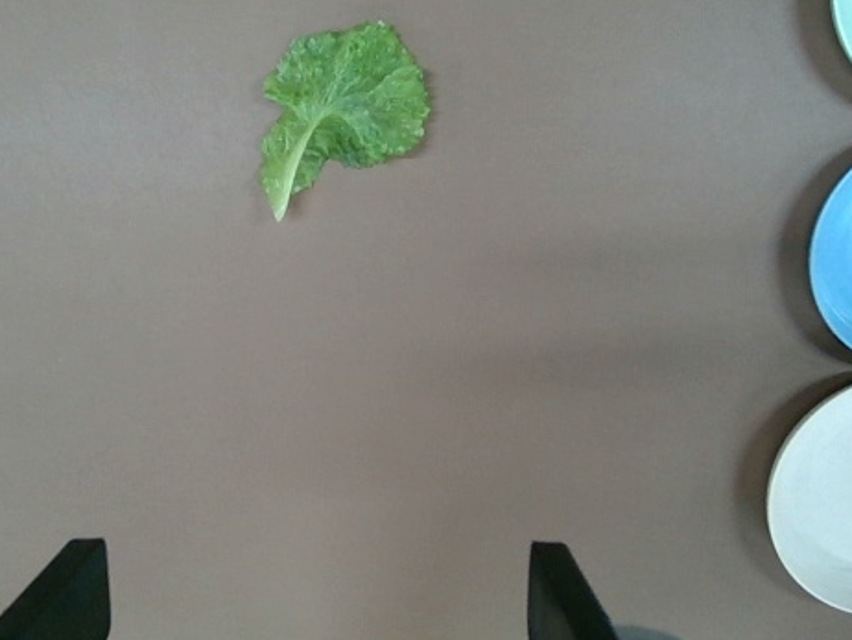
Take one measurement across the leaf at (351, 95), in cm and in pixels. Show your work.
Actual span ≈ 13.9 cm
Opposite edges: (261, 143), (415, 62)
Apparent span = sqrt((415 - 261)^2 + (143 - 62)^2) = 174 px
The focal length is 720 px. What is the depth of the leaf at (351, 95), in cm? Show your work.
Distance = focal length * actual span / apparent span = 720 * 13.9 / 174 = 57.5 cm
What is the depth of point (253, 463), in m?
0.642
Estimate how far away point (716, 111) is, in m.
0.576
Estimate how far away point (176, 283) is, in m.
0.614
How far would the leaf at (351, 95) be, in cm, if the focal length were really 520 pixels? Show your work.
Distance = focal length * actual span / apparent span = 520 * 13.9 / 174 = 41.5 cm
